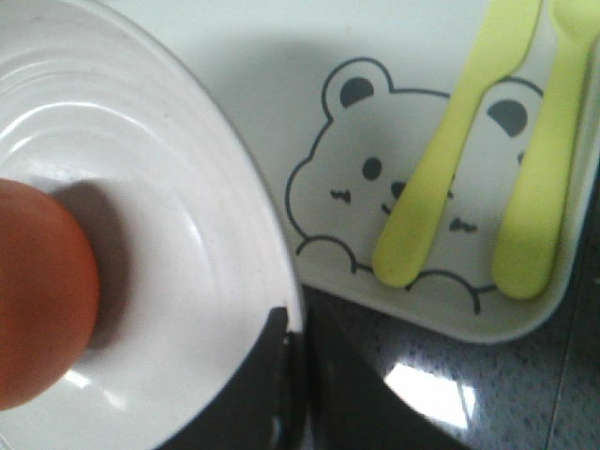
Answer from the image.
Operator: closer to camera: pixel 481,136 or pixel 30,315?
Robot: That would be pixel 30,315.
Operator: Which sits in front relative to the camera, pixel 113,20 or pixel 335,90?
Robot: The nearer one is pixel 113,20.
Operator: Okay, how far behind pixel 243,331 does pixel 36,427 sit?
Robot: 24 millimeters farther.
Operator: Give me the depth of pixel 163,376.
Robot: 154 millimeters, roughly.
